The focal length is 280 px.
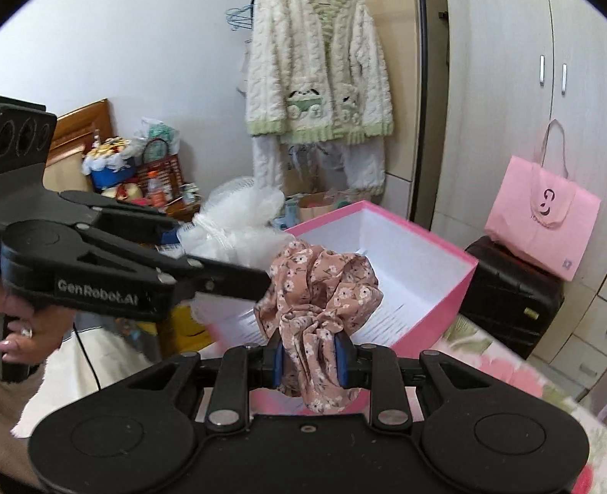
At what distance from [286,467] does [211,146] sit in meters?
1.526

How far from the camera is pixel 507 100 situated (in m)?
0.603

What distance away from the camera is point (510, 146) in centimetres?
66.4

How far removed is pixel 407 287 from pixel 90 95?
144.9 cm

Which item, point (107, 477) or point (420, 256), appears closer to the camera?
point (107, 477)

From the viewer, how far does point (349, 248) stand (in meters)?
0.457

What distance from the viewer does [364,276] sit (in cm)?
14.1

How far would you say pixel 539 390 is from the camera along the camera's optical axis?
24.1 centimetres

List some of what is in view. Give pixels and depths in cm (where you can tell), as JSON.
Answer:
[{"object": "pouf", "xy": [242, 225], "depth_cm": 16.0}, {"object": "dark suitcase", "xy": [510, 290], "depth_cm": 62.4}, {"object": "floral bedspread", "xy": [514, 367], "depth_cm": 27.9}, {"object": "knitted cardigan", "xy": [319, 75], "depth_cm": 82.5}, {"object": "pink floral cloth", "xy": [322, 290], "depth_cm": 13.3}, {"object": "pink box", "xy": [434, 305]}]

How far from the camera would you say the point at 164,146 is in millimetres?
1143

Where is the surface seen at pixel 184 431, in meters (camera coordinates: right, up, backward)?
(-0.025, -0.038, -0.047)

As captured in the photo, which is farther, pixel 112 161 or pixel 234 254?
pixel 112 161

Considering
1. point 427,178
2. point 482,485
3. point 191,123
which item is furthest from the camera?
point 191,123

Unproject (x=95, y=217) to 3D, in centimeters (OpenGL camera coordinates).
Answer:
(-11.3, 1.9, -12.5)

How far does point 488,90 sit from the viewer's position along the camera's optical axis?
2.096ft

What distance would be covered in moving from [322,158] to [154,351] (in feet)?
3.865

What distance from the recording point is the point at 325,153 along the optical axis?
54.05 inches

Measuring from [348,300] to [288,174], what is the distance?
1.439 m
